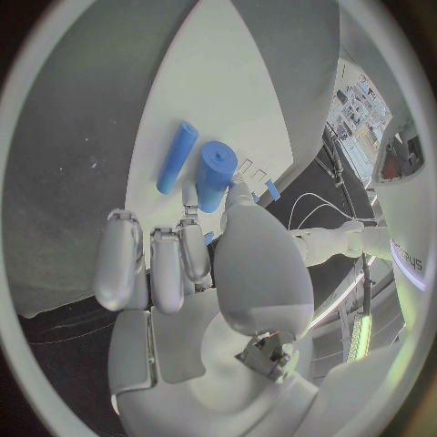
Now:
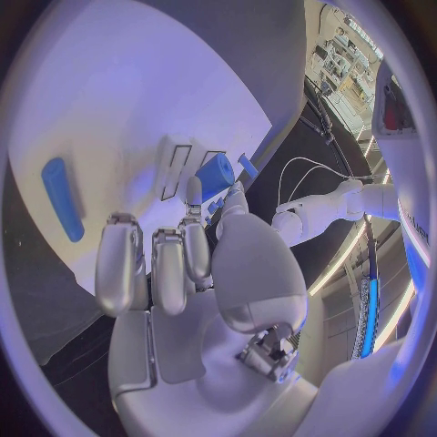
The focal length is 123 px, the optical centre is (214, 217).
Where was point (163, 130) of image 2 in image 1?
[243, 142]
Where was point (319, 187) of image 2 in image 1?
[325, 223]
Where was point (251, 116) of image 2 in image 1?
[285, 150]
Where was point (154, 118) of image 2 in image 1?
[244, 133]
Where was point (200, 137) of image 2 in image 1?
[255, 156]
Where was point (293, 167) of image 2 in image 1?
[304, 201]
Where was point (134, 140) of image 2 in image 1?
[229, 140]
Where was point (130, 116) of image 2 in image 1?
[236, 124]
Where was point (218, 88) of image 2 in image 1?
[275, 128]
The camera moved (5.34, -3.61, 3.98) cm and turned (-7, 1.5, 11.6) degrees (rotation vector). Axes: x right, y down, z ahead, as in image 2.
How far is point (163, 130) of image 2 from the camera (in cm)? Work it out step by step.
Same point in image 1: (243, 142)
Lens distortion: too large to triangulate
Depth by eye ≈ 8.1 cm
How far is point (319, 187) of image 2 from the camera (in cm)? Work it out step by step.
Same point in image 1: (325, 223)
Lens distortion: too large to triangulate
Depth by eye ≈ 54.7 cm
